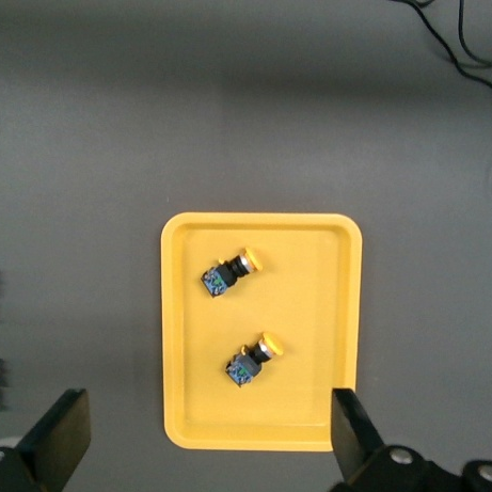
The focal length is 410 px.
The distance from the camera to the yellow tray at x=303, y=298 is 58.1 cm.
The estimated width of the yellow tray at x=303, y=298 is 26.3 cm.
